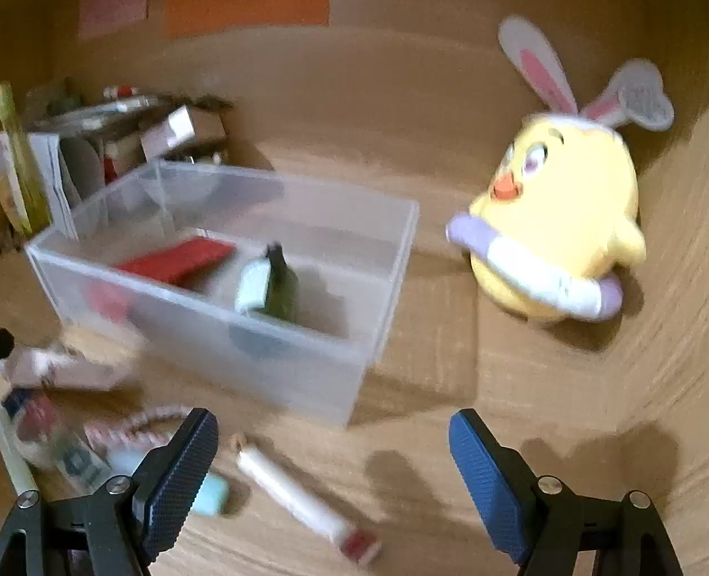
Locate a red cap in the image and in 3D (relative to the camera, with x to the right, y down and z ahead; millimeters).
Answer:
(358,545), at (4, 116, 125)

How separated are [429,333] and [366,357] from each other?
0.131 meters

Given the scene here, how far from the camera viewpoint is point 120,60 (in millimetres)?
319

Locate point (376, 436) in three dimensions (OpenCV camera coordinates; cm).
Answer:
(1.3, 8.6, 18.8)

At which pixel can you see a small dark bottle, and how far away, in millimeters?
[276,288], 217 millimeters

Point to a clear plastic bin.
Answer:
(377,338)

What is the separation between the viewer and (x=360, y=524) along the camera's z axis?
0.477ft

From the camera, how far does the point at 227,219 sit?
31.1 centimetres

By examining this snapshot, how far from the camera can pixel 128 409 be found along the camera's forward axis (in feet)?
0.572

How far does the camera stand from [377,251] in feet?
0.968

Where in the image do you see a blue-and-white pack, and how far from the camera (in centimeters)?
(73, 460), 12.7 centimeters

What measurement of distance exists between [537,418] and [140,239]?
14.66 inches

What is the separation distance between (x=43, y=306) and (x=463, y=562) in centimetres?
38.7

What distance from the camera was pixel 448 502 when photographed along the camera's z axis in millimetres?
159

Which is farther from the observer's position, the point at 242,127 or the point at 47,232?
the point at 242,127

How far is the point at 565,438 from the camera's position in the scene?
0.635ft

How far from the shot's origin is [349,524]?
0.445 ft

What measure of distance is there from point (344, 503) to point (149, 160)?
1.255 feet

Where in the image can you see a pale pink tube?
[55,370]

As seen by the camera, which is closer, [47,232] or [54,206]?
[47,232]

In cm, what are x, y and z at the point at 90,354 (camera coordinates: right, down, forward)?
(-19.6, 4.5, 20.0)

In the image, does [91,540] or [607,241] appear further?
[607,241]

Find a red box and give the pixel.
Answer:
(177, 261)
